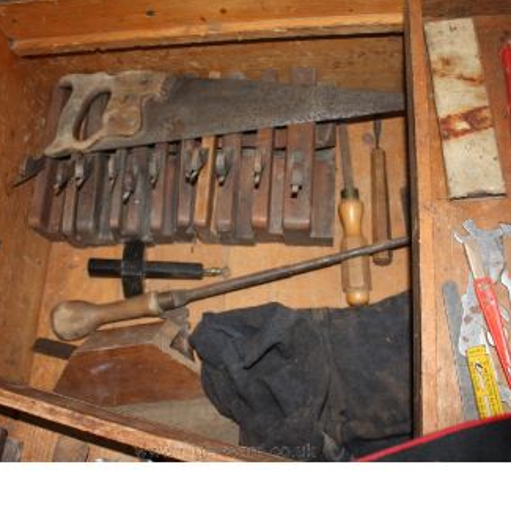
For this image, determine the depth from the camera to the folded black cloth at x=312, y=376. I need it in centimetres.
95.1
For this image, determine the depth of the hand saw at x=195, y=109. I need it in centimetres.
102.6
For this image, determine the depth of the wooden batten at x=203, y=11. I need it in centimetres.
94.2
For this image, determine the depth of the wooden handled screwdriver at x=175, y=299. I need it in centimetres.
101.5
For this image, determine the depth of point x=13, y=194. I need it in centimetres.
107.1
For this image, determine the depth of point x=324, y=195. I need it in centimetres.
102.7
